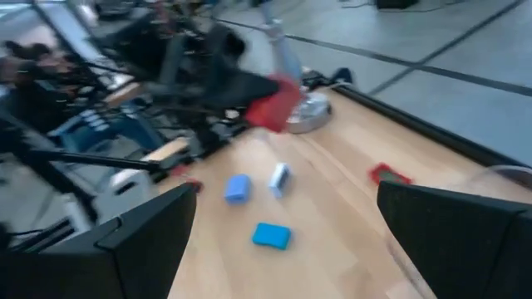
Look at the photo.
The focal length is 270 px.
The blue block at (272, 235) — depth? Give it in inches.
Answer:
17.6 in
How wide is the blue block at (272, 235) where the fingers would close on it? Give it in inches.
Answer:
1.3 in
